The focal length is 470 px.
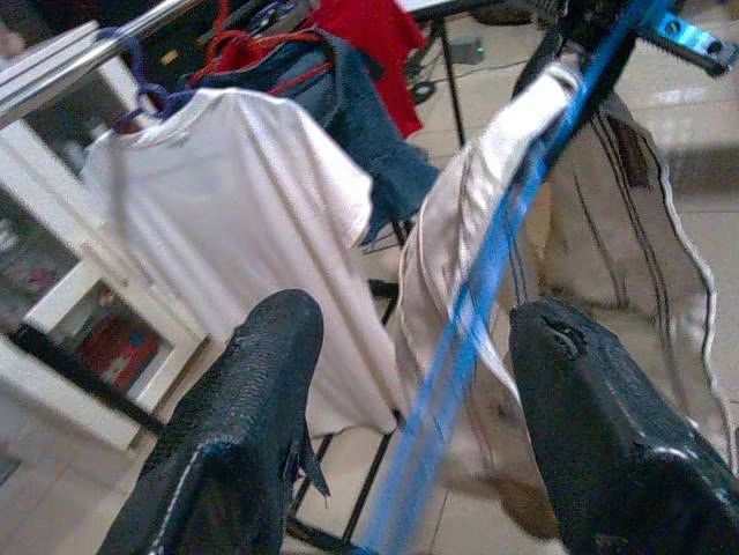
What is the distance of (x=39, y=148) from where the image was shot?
101.5 cm

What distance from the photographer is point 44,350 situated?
0.51 metres

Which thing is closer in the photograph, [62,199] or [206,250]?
[206,250]

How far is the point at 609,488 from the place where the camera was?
0.214 feet

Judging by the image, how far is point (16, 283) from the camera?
1.02 meters

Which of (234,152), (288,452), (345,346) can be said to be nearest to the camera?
(288,452)

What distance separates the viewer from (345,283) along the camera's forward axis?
800 mm

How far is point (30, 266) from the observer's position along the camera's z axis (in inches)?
41.04

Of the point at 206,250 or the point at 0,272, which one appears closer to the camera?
the point at 206,250

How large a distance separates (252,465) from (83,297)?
4.165 ft

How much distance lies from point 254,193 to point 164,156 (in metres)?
0.13

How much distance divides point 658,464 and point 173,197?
2.267 ft

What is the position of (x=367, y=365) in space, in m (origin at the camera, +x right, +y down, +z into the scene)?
(-0.016, 0.185, 0.959)

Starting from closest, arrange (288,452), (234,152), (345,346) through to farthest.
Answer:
(288,452) < (234,152) < (345,346)

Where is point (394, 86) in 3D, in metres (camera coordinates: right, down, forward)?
(0.036, -0.368, 0.929)

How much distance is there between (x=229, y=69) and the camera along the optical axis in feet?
2.54

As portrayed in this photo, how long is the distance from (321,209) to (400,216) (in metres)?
0.22

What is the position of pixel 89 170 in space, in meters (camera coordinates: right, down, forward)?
(-0.367, -0.132, 0.604)

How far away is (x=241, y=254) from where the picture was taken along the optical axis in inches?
29.49

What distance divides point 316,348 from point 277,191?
0.64m

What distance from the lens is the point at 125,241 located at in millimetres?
665

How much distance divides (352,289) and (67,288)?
71.7cm

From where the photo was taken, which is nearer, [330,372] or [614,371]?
[614,371]
